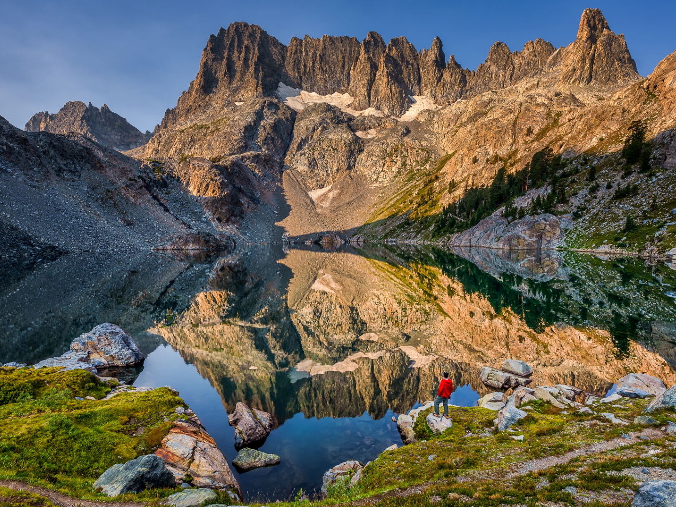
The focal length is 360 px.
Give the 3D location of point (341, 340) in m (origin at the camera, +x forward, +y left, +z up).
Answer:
(31.37, -0.51, -7.64)

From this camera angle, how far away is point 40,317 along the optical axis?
37769 mm

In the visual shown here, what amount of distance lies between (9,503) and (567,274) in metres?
62.8

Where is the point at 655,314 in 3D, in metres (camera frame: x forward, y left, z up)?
(27.89, -27.50, -5.30)

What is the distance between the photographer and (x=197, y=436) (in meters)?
14.6

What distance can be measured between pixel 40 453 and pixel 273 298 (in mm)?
37864

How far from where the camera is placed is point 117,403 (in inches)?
633

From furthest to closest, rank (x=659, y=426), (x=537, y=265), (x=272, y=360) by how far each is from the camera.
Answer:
(x=537, y=265) → (x=272, y=360) → (x=659, y=426)

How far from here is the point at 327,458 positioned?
15347 mm

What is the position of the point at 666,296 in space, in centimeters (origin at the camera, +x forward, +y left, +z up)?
(3292, -3368, -445)

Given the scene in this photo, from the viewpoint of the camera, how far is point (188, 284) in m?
61.7

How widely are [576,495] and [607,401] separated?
38.9 ft

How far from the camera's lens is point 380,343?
97.8 feet

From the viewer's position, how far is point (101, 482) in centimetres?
1023

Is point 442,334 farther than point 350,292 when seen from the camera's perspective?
No

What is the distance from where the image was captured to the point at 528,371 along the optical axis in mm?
21896

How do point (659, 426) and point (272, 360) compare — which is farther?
point (272, 360)

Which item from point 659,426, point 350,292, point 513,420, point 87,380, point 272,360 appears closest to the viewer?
point 659,426

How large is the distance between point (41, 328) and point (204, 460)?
1168 inches

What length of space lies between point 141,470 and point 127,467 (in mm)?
478

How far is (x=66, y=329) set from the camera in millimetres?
33661

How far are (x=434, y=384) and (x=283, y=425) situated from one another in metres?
9.69

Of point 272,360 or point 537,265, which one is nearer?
point 272,360
